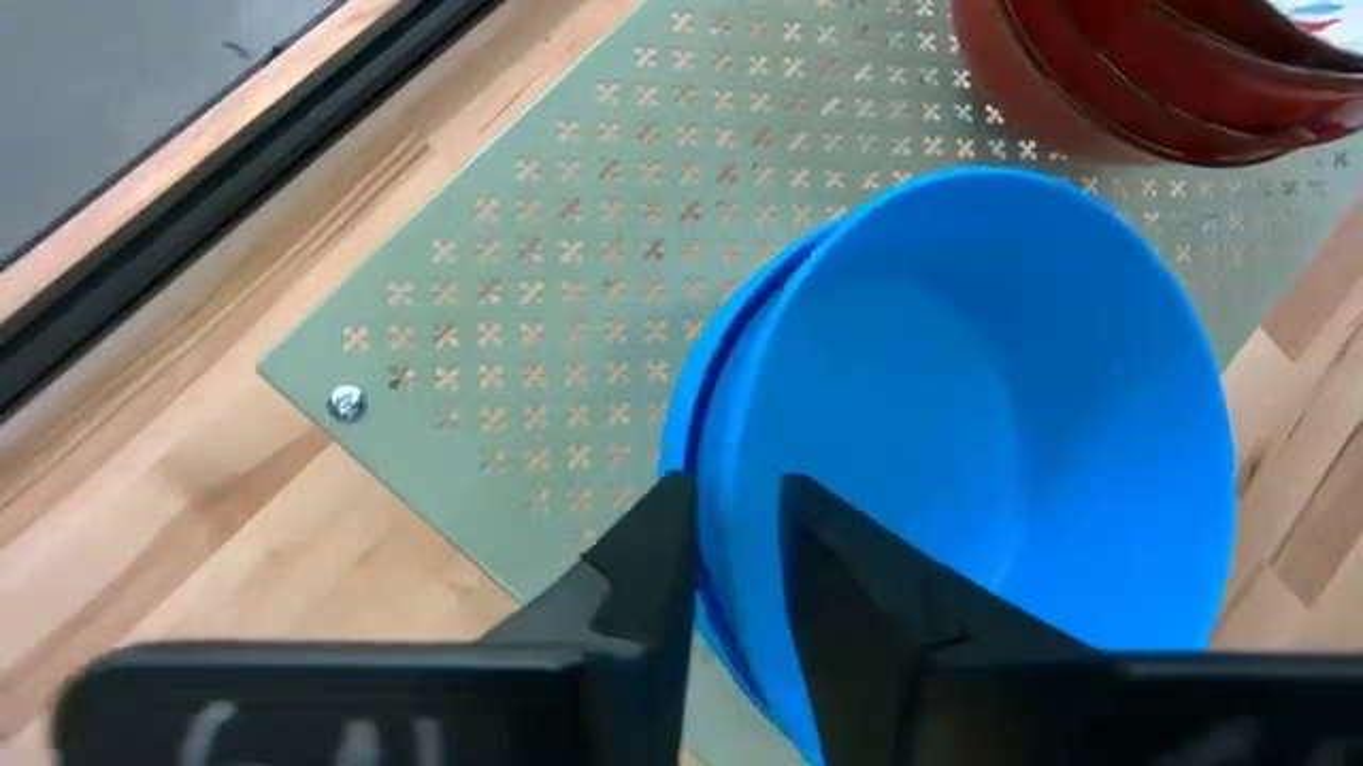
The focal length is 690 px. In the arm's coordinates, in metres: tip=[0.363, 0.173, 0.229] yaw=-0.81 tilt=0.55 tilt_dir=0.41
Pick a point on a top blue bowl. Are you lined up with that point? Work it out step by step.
Top blue bowl: at (1002, 405)
Where the gripper would land: (619, 505)
Offset right in the picture ≈ 0.073 m
Offset up in the picture ≈ 0.023 m
Picture right, in the arm's axes = (cos(yaw), sin(yaw)) = (cos(-0.81), sin(-0.81)) = (0.689, -0.724)
Picture up, in the arm's axes = (-sin(yaw), cos(yaw)) = (0.724, 0.689)
Move = offset right · picture right + offset up · picture up = 0.073 · (0.689, -0.724) + 0.023 · (0.724, 0.689) = (0.067, -0.037) m
New position = tip + move = (0.363, 0.173) + (0.067, -0.037) = (0.430, 0.136) m
Distance to move = √(0.067² + (-0.037)²) = 0.077 m
Lined up (within 0.02 m)? 0.077 ≥ 0.02, so no
